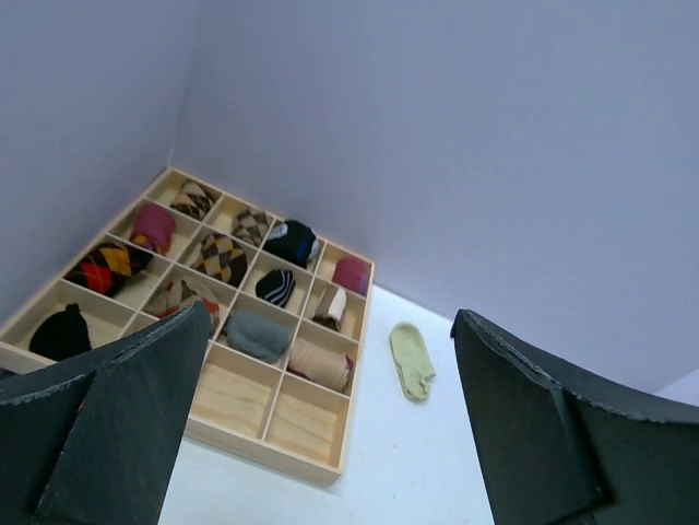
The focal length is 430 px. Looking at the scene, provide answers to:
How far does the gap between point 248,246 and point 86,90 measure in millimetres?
355

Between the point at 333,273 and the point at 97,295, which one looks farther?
the point at 333,273

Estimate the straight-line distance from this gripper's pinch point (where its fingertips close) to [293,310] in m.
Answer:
0.61

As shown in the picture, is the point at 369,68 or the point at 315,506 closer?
the point at 315,506

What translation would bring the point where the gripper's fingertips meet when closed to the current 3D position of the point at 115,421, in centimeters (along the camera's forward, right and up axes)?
(-5.9, -4.4, -1.6)

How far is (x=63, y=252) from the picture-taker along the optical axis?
1.863 ft

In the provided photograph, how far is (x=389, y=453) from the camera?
2.161 feet

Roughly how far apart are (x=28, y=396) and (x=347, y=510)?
1.943 feet

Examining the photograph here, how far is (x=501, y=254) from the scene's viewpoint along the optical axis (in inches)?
32.66

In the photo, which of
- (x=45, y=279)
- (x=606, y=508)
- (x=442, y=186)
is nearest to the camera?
(x=606, y=508)

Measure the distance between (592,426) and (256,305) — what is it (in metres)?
0.65

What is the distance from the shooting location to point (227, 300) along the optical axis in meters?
0.67

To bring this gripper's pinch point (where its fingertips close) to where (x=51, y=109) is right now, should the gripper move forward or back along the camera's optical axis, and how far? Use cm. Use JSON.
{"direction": "forward", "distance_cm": 26.2}

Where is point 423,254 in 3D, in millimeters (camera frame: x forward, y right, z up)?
(861, 151, 22)

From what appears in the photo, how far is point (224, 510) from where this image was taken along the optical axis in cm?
51.0

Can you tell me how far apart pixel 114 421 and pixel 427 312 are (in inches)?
34.49

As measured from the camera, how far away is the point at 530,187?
28.87 inches

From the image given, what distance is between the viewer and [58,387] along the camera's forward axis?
0.08 m

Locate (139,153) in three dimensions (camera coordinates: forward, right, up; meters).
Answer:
(0.668, -0.328, 0.175)

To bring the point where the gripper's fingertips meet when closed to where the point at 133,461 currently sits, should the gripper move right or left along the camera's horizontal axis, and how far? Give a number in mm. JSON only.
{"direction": "left", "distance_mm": 44}

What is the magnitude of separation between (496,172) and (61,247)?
66.5 centimetres

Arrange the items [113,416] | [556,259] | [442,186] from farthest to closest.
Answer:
[556,259] → [442,186] → [113,416]

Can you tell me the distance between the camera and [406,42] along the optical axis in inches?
24.47

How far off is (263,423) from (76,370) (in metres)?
0.53

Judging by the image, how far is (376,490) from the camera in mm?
609

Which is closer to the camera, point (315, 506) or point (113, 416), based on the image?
point (113, 416)

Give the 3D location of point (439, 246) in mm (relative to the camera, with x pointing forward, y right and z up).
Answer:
(843, 181, 37)
